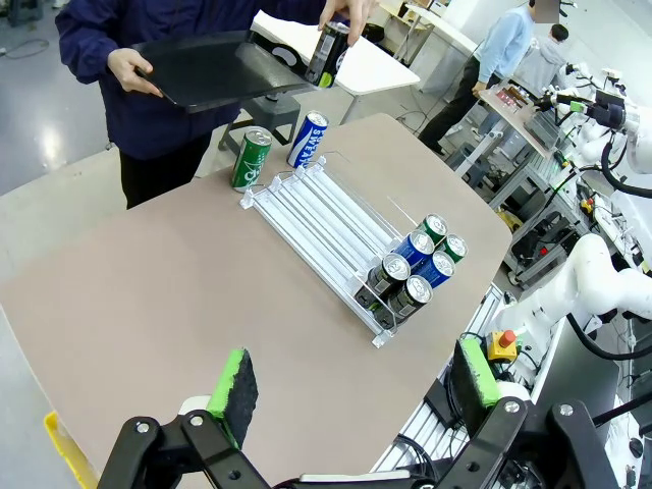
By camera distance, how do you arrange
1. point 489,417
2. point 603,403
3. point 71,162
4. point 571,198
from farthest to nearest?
1. point 571,198
2. point 71,162
3. point 603,403
4. point 489,417

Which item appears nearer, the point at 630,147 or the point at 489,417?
the point at 489,417

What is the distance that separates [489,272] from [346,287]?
45.4 cm

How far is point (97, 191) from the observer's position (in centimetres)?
157.5

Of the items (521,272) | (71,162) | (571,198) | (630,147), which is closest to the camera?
(630,147)

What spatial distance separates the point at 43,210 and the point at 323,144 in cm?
141.3

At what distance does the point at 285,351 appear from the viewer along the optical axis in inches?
22.38

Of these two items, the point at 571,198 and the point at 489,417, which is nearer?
the point at 489,417

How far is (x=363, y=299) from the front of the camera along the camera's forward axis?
669mm

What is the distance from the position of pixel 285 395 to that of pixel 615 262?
2.508m

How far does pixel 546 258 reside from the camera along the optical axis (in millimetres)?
2287

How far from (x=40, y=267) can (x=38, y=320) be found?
0.296 feet

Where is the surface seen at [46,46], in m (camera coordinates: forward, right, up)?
(1.999, -2.227, 1.617)

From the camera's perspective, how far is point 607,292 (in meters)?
0.684

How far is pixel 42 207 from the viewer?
54.74 inches

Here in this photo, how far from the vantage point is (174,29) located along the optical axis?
23.51 inches

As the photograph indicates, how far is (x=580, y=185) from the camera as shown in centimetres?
228.8

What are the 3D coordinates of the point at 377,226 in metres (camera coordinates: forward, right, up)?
(0.816, 0.117, 0.049)

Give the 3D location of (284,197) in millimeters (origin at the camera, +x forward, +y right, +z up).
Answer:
(748, -82, 105)

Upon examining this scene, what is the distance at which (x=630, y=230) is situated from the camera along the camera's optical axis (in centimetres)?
190.7

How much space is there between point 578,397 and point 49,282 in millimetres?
1360

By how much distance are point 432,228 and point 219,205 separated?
401mm
